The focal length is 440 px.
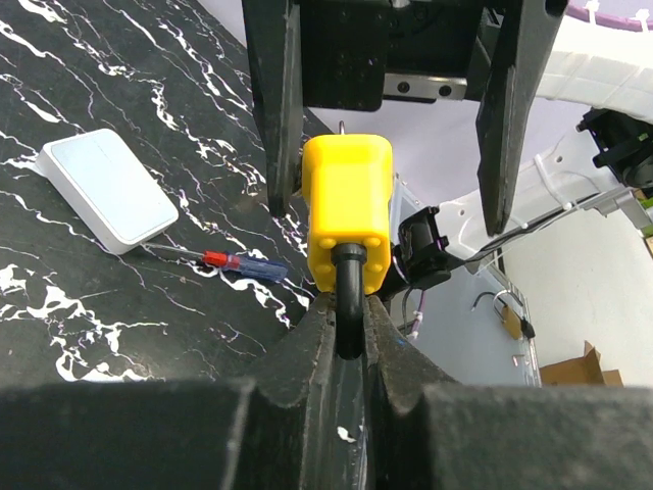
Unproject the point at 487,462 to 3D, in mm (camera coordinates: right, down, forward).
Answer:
(11, 15, 29)

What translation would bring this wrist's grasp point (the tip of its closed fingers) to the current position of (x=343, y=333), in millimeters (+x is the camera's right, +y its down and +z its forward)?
(-3, 5, -31)

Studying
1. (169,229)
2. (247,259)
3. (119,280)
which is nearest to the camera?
(119,280)

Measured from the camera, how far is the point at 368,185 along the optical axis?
0.429 feet

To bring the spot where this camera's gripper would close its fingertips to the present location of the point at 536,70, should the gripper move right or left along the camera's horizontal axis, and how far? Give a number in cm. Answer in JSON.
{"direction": "right", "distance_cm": 6.6}

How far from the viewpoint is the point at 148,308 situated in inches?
15.35

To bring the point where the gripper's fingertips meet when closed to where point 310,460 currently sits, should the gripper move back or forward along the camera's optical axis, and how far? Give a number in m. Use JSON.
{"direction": "back", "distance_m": 0.092}

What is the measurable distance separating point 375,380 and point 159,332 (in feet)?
1.147

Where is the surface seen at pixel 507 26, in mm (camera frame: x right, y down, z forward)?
(65, -79, 155)

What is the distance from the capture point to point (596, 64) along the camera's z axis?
30.9 cm

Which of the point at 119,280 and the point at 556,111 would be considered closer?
the point at 119,280

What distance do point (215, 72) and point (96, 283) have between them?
1.166 ft

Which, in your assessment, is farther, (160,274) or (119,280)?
(160,274)

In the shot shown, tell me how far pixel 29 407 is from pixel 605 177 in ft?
1.633

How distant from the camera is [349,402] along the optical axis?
0.509 metres

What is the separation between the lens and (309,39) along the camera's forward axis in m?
0.189

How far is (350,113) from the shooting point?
0.779 m

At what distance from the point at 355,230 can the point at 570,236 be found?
3198 mm

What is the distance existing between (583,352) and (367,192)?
105.94 inches

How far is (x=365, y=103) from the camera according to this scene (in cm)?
21.0

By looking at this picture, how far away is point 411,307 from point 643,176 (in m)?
0.372

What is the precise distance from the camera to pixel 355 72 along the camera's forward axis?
199 millimetres

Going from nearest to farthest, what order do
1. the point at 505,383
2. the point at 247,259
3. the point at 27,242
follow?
the point at 27,242
the point at 247,259
the point at 505,383

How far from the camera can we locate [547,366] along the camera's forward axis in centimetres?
224.9

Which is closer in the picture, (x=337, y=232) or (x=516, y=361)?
(x=337, y=232)

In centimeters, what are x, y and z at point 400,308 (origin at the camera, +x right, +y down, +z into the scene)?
(11.2, 9.6, 66.0)

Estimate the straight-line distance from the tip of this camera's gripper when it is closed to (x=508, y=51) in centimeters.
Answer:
10.5
